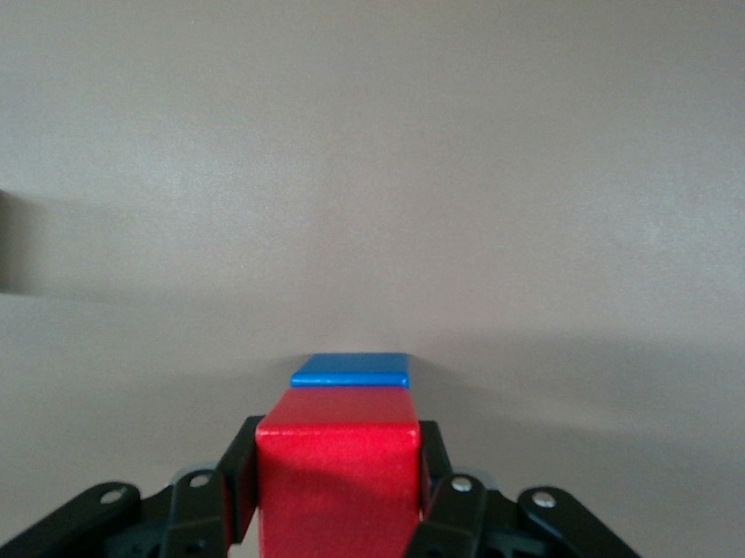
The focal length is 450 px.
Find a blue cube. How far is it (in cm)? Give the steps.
Position in the image: (352, 370)
Edge pixels: (299, 369), (409, 370)
Span in the image = √((409 − 299)² + (370 − 369)²) = 110 px
Actual span ≈ 4.8 cm
Depth = focal length × actual span ÷ span in the image = 450 × 4.8 ÷ 110 = 19.6 cm
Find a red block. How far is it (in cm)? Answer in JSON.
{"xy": [338, 477], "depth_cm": 13.4}
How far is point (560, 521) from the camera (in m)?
0.10
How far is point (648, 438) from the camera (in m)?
0.23
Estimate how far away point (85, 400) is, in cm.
24.6
